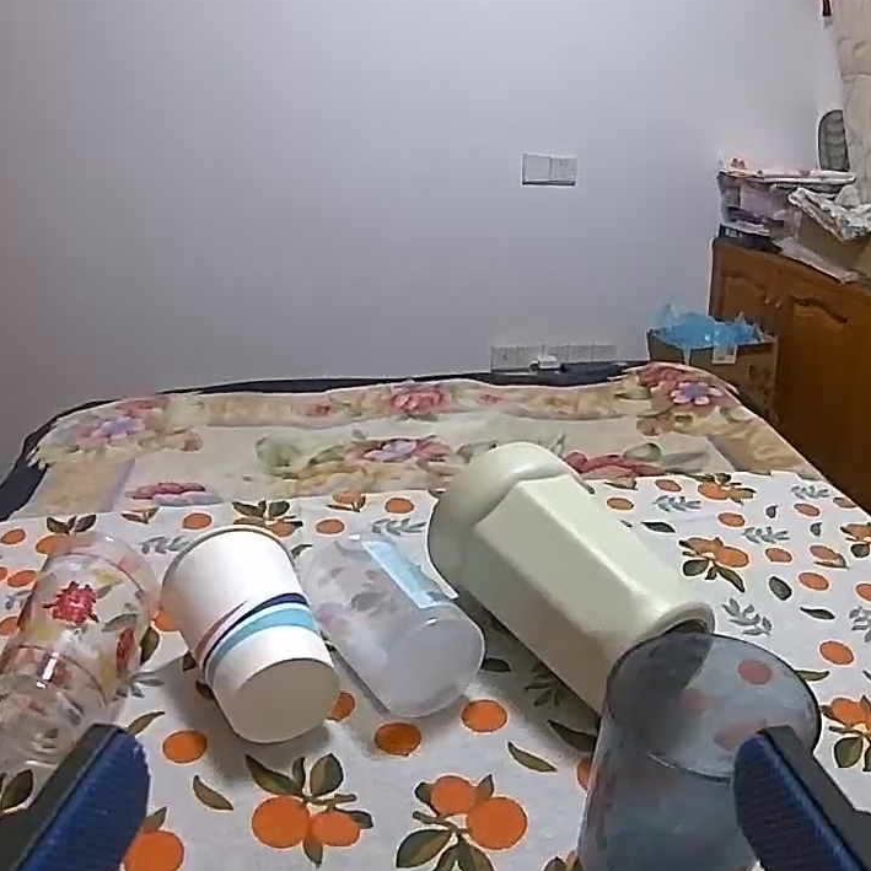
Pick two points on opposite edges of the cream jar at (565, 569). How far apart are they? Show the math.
True size ≈ 7.3 cm
Opposite edges: (511, 631), (613, 515)
Apparent size = √((613 − 511)² + (631 − 515)²) = 154 px
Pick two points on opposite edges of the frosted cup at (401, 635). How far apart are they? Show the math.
True size ≈ 9.9 cm
Opposite edges: (331, 541), (453, 703)
Apparent size = √((453 − 331)² + (703 − 541)²) = 203 px
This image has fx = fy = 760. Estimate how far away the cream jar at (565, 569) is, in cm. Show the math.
Depth = focal length × true size ÷ apparent size = 760 × 7.3 ÷ 154 = 36.0 cm
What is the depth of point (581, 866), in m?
0.24
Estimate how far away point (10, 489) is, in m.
1.09
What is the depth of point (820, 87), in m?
2.10
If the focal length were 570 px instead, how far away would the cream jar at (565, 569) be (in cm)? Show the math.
Depth = focal length × true size ÷ apparent size = 570 × 7.3 ÷ 154 = 27.0 cm
